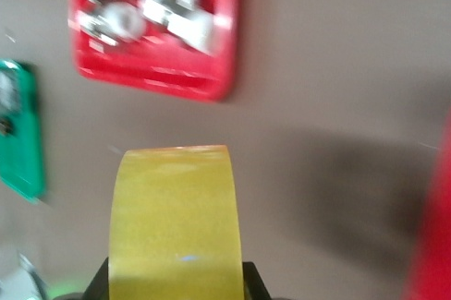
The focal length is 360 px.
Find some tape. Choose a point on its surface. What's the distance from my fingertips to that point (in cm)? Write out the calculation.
Where the fingertips would meet: pixel (183, 278), depth ≈ 16.4 cm
Tape: pixel (175, 258), depth ≈ 12.8 cm
Ahead = object depth − fingertip depth = 12.8 − 16.4 = -3.6 cm
Right of the fingertips ≈ -0.1 cm
Down from the fingertips ≈ -2.0 cm
Distance = √(ahead² + right² + down²) = √((-3.6)² + (-0.1)² + (-2.0)²) = 4.1 cm
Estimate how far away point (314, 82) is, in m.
0.335
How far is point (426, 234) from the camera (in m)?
0.292
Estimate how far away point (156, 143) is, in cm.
52.0
